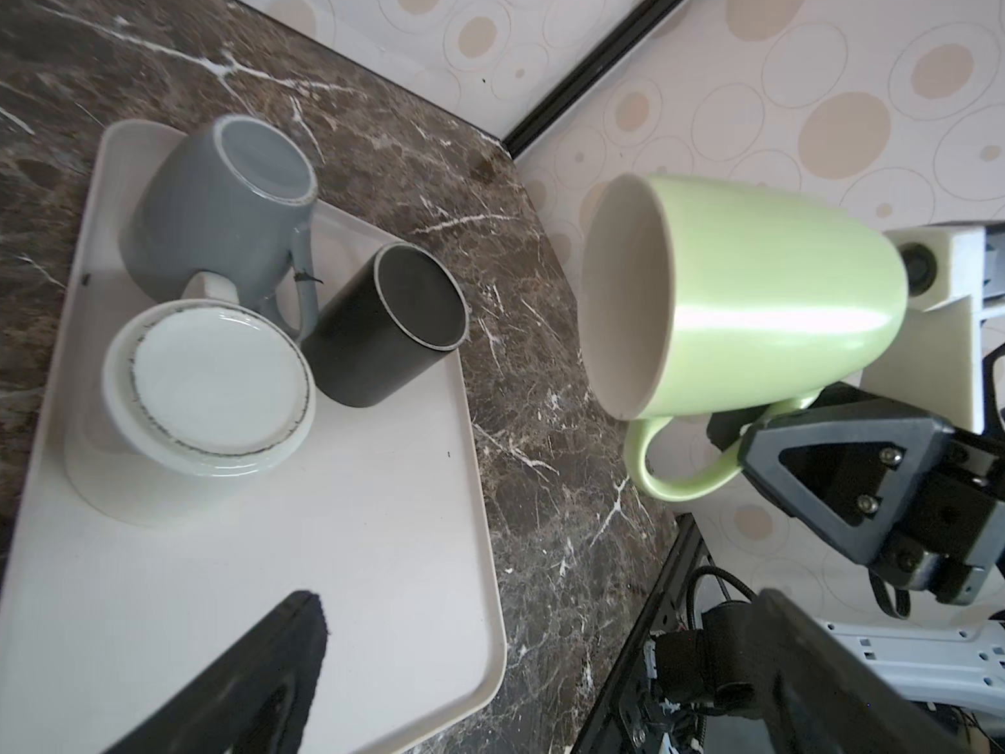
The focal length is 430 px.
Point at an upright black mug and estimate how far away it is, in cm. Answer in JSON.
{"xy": [389, 335], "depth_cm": 27.3}
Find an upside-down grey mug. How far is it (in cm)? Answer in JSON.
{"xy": [214, 214], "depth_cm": 22.2}
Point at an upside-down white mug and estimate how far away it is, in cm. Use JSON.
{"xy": [207, 375], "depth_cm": 18.9}
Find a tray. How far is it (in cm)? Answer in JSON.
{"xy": [255, 584], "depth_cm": 24.2}
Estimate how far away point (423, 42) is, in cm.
58.7
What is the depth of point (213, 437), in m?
0.18
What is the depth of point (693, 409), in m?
0.16
